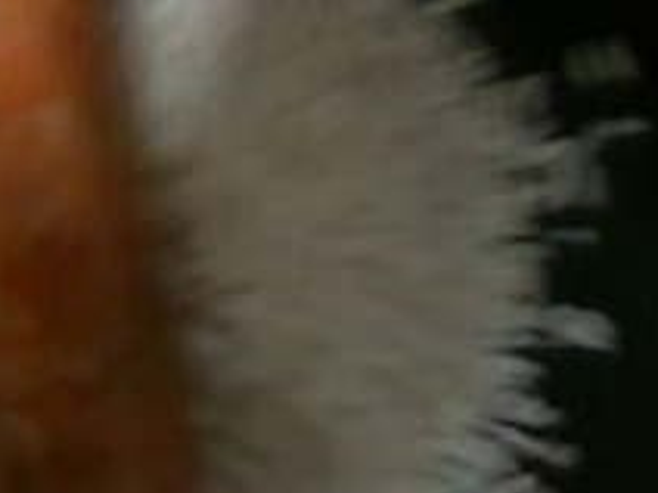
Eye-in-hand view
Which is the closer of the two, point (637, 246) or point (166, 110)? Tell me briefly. Point (166, 110), by the look of it.
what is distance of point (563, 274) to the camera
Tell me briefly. Depth: 13.8 centimetres.
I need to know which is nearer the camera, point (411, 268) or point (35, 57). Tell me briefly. Point (35, 57), by the look of it.
